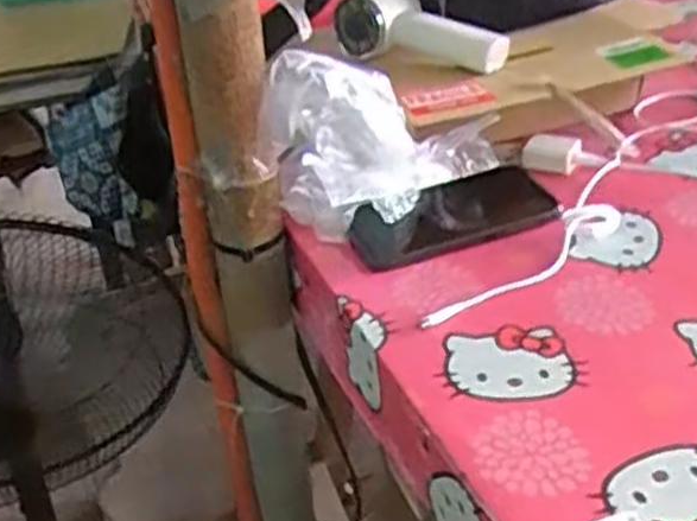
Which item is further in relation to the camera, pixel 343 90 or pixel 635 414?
pixel 343 90

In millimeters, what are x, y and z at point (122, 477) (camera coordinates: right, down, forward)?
(-366, 352, 1463)

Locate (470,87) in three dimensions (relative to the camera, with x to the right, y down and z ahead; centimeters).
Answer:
(10.4, -14.7, 79.6)

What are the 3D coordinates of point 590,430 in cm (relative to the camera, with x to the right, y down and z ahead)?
(14.0, 9.8, 53.6)

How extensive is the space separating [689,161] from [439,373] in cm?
35.0

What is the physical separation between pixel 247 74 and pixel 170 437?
0.875 meters

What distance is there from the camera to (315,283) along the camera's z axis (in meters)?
0.737

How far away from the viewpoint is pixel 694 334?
605 millimetres

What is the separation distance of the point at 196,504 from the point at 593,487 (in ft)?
3.781

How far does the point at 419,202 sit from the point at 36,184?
997 millimetres

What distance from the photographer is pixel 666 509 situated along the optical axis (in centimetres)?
48.4

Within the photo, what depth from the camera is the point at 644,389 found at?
563 millimetres

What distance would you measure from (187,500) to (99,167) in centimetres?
60.4

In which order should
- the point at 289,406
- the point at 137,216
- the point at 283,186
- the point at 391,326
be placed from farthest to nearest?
the point at 137,216, the point at 289,406, the point at 283,186, the point at 391,326

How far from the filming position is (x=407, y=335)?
625mm

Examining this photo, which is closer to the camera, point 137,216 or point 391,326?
point 391,326

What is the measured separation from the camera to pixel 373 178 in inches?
28.90

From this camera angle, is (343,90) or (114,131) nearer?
(343,90)

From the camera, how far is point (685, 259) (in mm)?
678

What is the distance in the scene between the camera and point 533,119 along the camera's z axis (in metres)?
0.786

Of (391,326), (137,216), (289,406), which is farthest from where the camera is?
(137,216)

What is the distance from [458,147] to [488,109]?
3.8 centimetres

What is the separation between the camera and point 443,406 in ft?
1.843
